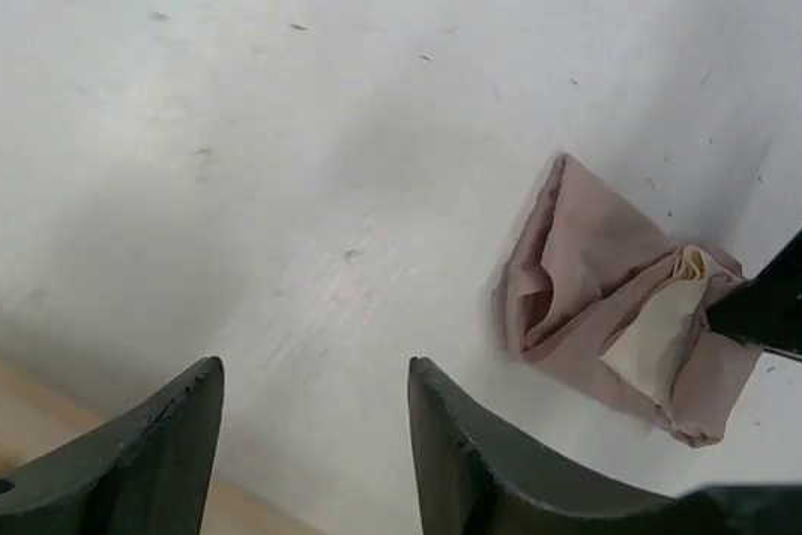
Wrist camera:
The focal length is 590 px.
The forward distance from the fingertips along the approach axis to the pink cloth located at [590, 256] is 104 mm.
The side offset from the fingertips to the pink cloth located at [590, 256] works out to 121 mm right.
